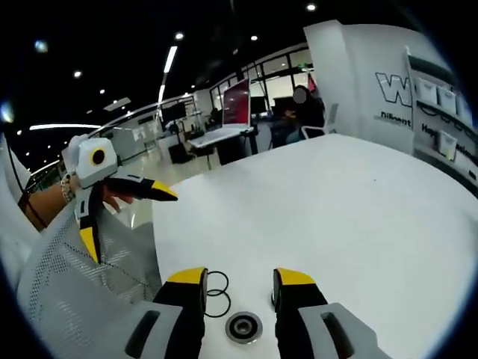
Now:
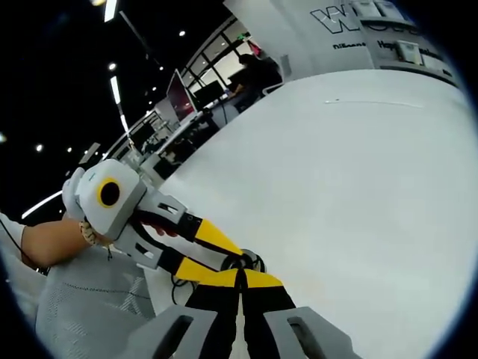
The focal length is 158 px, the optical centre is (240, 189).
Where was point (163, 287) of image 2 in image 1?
hidden
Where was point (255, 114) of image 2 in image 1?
[299, 155]
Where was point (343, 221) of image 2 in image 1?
[355, 282]
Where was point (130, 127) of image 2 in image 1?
[164, 99]
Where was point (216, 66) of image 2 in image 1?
[268, 83]
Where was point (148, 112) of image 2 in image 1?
[186, 94]
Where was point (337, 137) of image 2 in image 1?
[366, 216]
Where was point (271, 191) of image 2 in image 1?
[310, 242]
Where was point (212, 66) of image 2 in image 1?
[263, 80]
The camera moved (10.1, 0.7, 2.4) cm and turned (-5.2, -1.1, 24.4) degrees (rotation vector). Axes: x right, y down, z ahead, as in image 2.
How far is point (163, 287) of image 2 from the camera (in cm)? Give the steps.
Match in image 1: hidden, so can't triangulate
Estimated depth ≈ 18.1 cm
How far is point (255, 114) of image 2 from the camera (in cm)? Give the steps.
Match in image 1: (299, 155)
Lens distortion: too large to triangulate
Estimated depth ≈ 54.5 cm
